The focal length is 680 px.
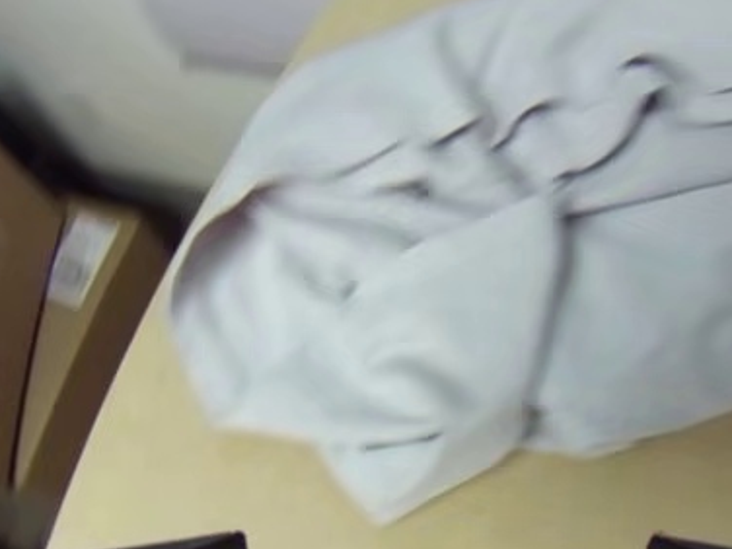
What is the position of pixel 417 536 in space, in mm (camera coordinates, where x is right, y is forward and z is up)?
(17, 220, -90)

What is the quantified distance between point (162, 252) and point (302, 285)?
1.021 metres

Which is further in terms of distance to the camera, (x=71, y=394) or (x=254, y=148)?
(x=71, y=394)

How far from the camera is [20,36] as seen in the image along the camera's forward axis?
93.4 cm

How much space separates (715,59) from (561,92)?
7.4cm

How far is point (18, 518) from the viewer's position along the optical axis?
113.8 cm

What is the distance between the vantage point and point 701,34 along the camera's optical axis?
26.8 centimetres

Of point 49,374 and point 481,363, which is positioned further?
point 49,374

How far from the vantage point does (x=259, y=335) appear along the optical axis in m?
0.255

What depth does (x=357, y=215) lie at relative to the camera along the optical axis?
25.3cm

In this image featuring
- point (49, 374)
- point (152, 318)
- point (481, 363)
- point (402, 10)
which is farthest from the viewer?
point (49, 374)

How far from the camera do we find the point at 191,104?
964 mm

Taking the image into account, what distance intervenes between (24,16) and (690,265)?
3.279 ft

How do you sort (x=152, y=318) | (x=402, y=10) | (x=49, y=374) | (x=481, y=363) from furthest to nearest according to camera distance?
(x=49, y=374) → (x=402, y=10) → (x=152, y=318) → (x=481, y=363)

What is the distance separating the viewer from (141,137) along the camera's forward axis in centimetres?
113.1

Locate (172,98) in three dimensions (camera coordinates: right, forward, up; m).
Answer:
(-0.293, 0.965, 0.270)

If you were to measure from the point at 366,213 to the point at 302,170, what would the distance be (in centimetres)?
2.9

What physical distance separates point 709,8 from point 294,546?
0.302 meters

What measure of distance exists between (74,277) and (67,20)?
0.442 meters

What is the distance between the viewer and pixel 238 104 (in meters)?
0.919

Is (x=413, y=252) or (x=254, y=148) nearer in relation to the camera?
(x=413, y=252)

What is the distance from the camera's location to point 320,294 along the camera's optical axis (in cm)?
25.1

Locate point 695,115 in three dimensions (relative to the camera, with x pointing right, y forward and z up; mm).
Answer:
(124, 233, 65)
